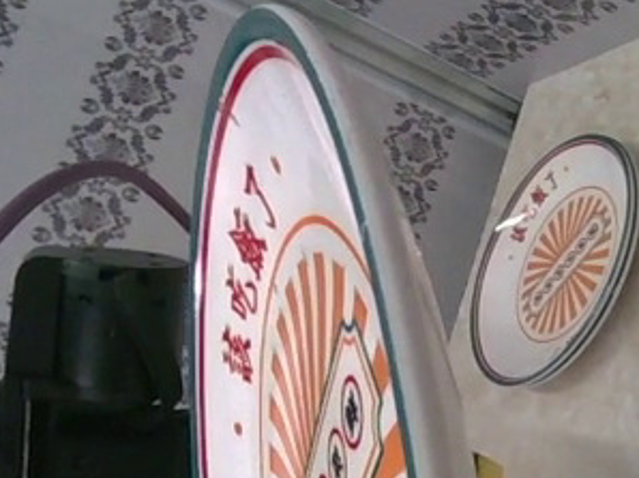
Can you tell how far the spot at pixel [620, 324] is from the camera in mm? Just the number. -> 547
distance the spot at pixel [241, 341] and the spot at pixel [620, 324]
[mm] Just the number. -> 413
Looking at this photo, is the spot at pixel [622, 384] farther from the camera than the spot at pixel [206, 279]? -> Yes
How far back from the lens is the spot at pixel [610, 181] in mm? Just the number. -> 592
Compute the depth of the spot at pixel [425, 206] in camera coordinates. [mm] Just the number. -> 869
